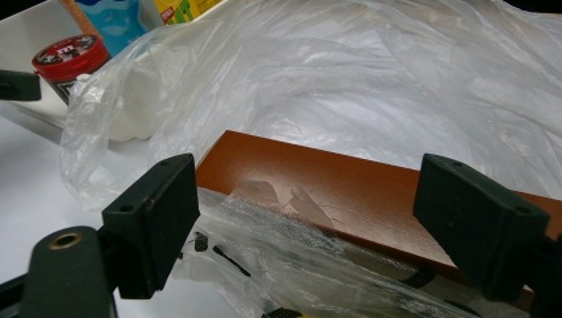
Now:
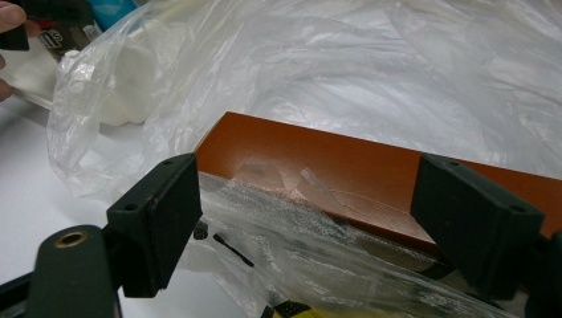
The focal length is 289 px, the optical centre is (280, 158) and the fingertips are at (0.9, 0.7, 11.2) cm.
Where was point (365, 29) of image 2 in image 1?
[358, 48]
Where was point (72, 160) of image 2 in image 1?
[82, 176]
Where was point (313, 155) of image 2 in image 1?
[306, 172]
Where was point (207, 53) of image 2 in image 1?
[208, 74]
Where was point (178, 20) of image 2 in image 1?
[181, 44]
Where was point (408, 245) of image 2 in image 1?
[392, 256]
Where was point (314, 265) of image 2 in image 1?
[305, 275]
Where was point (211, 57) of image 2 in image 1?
[212, 78]
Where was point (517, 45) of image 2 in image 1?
[495, 67]
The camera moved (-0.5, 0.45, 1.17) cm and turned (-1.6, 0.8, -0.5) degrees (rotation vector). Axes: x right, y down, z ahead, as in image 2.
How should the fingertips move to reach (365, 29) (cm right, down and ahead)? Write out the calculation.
In image 1: (358, 48)
Lens distortion: small
Corrected for the turn = (358, 48) rotated by (1.6, -0.8, 0.5) degrees = (356, 40)
Parallax in y = 40 - 29 = 11 px
Pixels from centre = 40 - 158 = -118 px
Depth = (focal length * move down - pixels from centre * move ahead) / parallax = (289 * 0.45 - (-118) * 1.17) / 11 = (130.05 - (-138.06)) / 11 = 268.11 / 11 = 24.4 cm
Right of the camera = (x - centre x) * depth / focal length = (365 - 280) * 24.4 / 289 = 7.2 cm
Down from the camera = (y - centre y) * depth / focal length = (29 - 158) * 24.4 / 289 = -10.9 cm
Offset = (right, down, depth) - fingertips = (7.2, -10.9, 24.4) - (0.9, 0.7, 11.2) = (6.3, -11.6, 13.2) cm
Between the fingers? no
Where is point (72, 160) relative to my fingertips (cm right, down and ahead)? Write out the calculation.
In image 1: (82, 176)
Lens distortion: small
Corrected for the turn = (82, 176) rotated by (1.6, -0.8, 0.5) degrees = (76, 166)
Parallax in y = 166 - 160 = 6 px, too small to triangulate
Estimated depth: about 19.3 cm
Right of the camera: about -14.1 cm
Down from the camera: about 0.1 cm
Offset = (right, down, depth) - fingertips = (-14.1, 0.1, 19.3) - (0.9, 0.7, 11.2) = (-15.0, -0.6, 8.1) cm
Between the fingers? no
